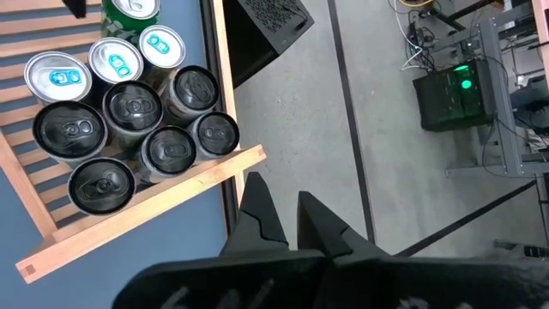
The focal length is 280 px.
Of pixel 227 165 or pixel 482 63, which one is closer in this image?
pixel 227 165

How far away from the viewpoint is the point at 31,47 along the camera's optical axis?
36.0cm

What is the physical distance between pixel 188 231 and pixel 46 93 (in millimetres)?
272

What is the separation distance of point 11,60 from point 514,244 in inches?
166.14

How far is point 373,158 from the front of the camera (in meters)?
2.08

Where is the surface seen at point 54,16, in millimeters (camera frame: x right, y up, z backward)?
(-309, 191, -378)

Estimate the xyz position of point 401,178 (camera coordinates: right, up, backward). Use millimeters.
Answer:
(1000, -191, -2250)

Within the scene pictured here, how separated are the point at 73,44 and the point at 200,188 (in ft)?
0.96

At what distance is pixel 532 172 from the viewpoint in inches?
87.42

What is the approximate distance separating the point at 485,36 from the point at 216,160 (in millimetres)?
2696

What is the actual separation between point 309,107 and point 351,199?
0.69 metres

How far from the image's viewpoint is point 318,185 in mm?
1744

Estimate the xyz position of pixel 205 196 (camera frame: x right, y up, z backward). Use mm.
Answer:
(-124, -70, -471)

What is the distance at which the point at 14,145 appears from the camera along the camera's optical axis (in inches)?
13.39

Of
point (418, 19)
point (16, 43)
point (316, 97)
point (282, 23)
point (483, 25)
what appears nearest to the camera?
point (16, 43)

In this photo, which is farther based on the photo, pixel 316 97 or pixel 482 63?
pixel 482 63

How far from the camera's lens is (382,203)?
6.801 ft

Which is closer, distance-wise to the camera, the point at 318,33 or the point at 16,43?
the point at 16,43

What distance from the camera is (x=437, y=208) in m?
2.50

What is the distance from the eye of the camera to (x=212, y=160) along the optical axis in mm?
326

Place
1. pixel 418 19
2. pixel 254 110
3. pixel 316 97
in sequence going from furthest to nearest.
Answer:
pixel 418 19
pixel 316 97
pixel 254 110

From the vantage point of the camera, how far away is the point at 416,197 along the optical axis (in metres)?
2.33

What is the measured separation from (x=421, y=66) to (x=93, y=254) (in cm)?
293.2
